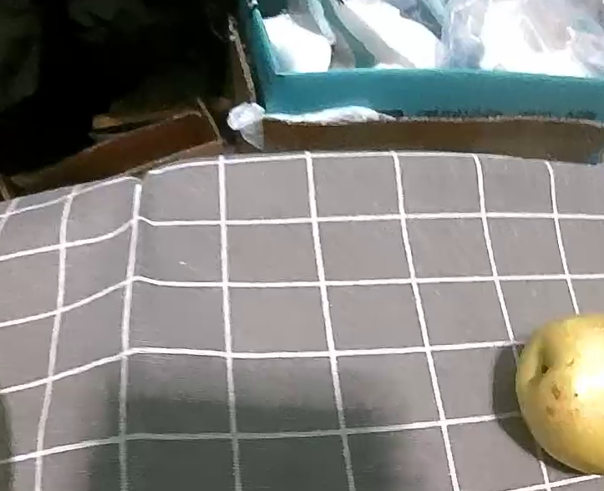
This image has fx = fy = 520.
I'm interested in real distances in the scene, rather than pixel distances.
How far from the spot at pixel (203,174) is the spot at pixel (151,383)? 4.1 in
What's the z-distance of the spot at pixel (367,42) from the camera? 16.6 in
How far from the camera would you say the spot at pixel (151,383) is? 6.9 in
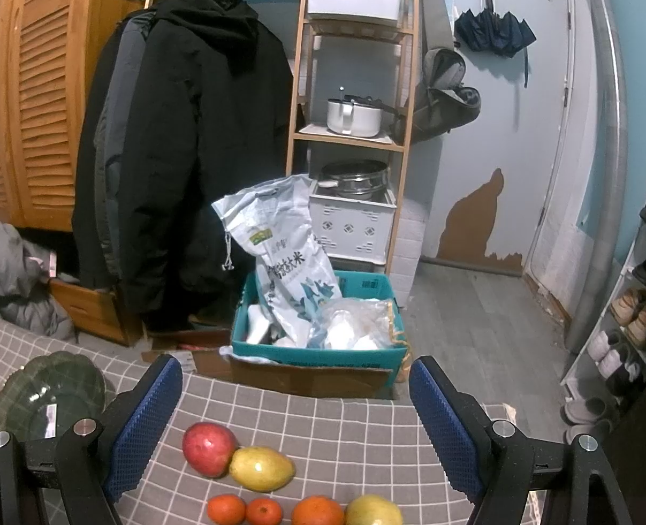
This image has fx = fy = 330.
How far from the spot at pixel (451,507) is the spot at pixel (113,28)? 48.4 in
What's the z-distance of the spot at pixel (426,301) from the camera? 57.4 in
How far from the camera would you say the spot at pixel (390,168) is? 40.8 in
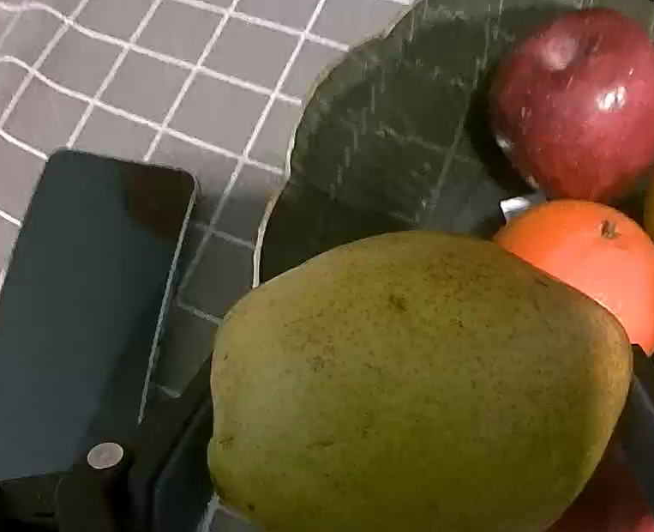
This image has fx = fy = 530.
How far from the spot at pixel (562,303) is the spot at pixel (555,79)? 4.1 in
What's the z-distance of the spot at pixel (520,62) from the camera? 6.6 in
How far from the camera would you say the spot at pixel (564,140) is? 6.0 in
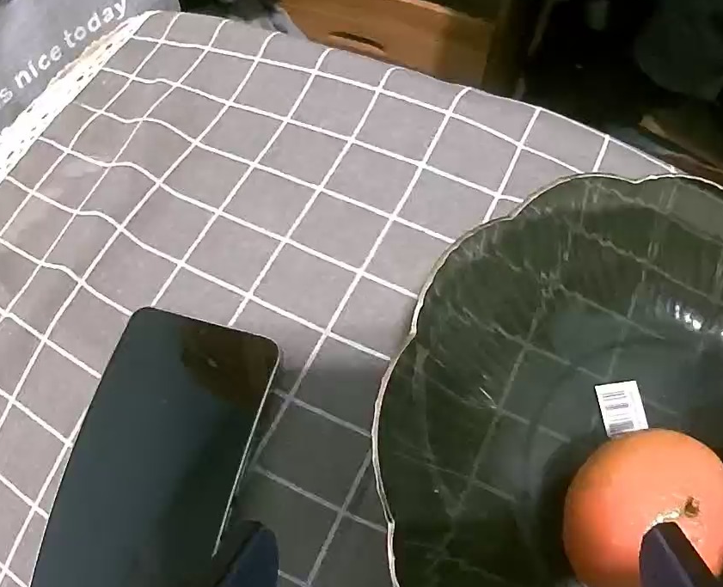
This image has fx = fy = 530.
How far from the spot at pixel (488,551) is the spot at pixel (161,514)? 4.9 in
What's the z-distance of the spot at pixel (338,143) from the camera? 10.6 in
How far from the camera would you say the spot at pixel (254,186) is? 10.3 in
